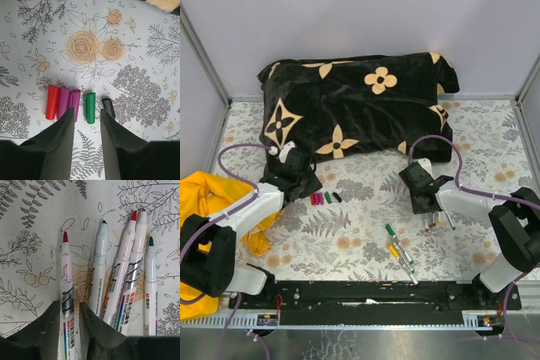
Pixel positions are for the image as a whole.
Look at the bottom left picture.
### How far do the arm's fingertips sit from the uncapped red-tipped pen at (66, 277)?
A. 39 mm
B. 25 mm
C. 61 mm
B

